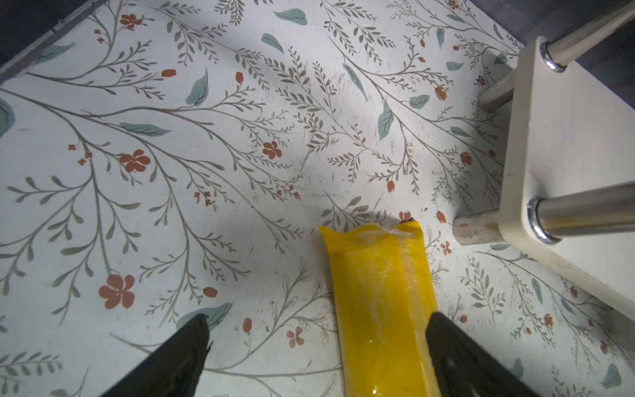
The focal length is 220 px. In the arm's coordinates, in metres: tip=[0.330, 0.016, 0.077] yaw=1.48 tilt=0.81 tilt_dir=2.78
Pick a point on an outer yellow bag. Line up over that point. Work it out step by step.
Outer yellow bag: pixel (380, 270)
Going straight down, the gripper lands at: (290, 307)
Gap right in the picture ≈ 0.049 m
Gap up in the picture ≈ 0.022 m
Picture right, in the arm's axes = (cos(yaw), sin(yaw)) = (cos(1.48), sin(1.48)) = (0.091, 0.996)
Picture up, in the arm's axes = (-sin(yaw), cos(yaw)) = (-0.996, 0.091)
Move = gap right × picture right + gap up × picture up = 0.049 × (0.091, 0.996) + 0.022 × (-0.996, 0.091) = (-0.017, 0.051) m
Goal = tip + move = (0.330, 0.016) + (-0.017, 0.051) = (0.313, 0.067) m
Length of the move = √((-0.017)² + 0.051²) = 0.054 m
Lined up to begin with (within 0.02 m)? 0.054 ≥ 0.02, so no
